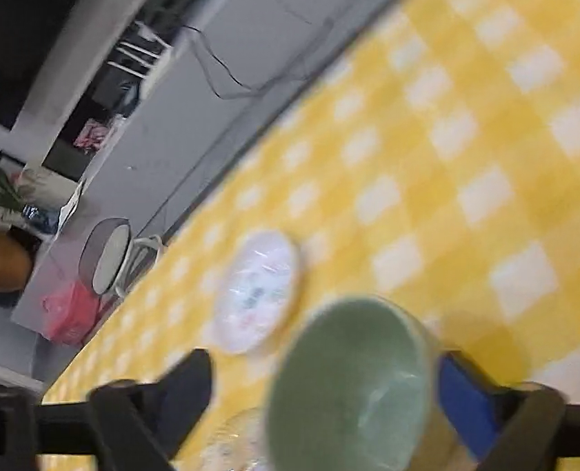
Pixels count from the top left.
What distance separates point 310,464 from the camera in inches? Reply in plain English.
Its depth is about 8.3 inches.
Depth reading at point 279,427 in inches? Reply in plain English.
I'd estimate 8.7 inches.
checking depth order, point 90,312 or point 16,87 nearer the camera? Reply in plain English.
Point 16,87 is the nearer one.
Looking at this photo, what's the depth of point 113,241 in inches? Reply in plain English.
59.6 inches, roughly.
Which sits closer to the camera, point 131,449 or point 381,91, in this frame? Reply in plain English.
Closer: point 131,449
